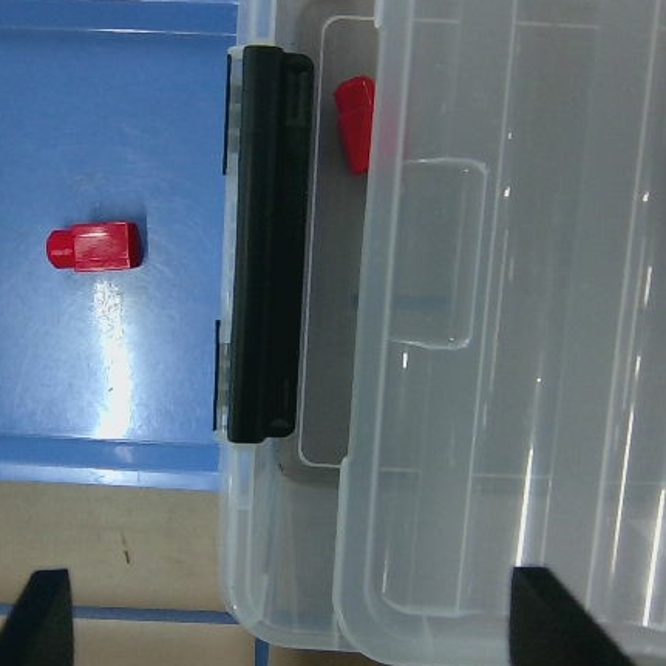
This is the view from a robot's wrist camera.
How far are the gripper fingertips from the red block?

34.3 cm

